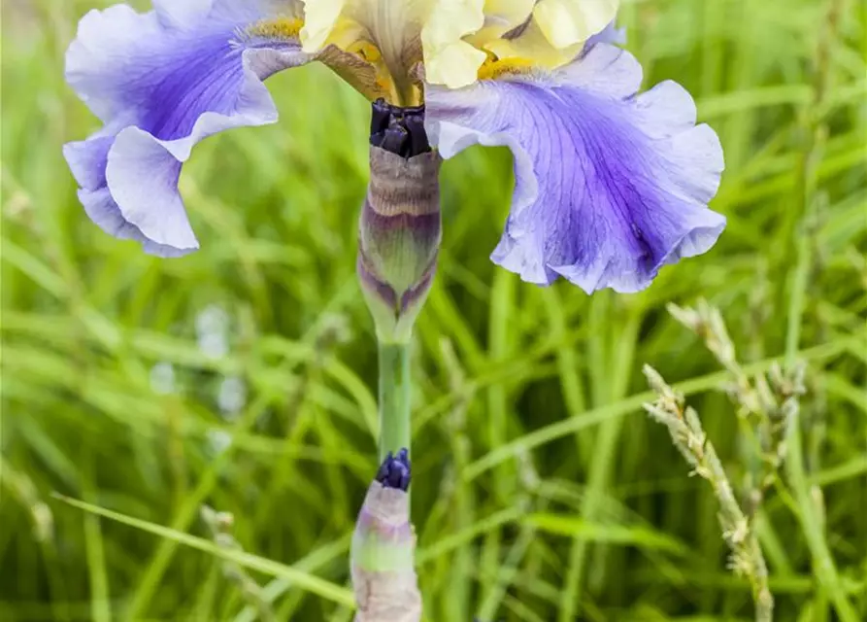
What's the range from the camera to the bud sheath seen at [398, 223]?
Approximately 34 centimetres.

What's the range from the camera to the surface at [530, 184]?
Approximately 32 centimetres.

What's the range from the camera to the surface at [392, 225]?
Approximately 34 centimetres.

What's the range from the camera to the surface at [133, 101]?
Approximately 37 centimetres.

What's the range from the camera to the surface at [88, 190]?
Approximately 36 centimetres.

